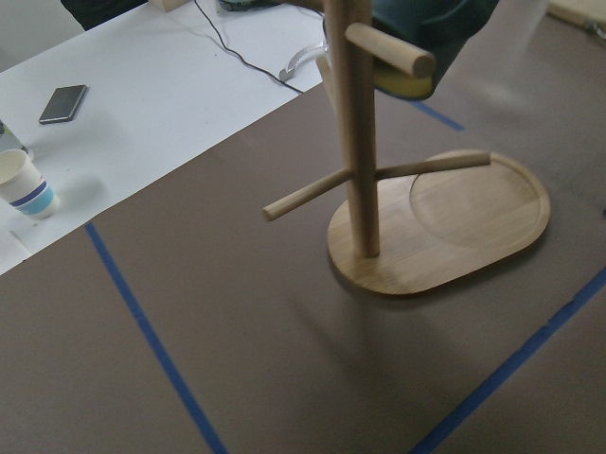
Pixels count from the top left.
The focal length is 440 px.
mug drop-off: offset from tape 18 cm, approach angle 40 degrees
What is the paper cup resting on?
The white table
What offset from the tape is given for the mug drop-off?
18 cm
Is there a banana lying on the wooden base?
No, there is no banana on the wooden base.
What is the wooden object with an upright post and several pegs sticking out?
It is a wooden stand with pegs, like a mug tree.
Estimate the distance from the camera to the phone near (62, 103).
roughly 85.6 cm
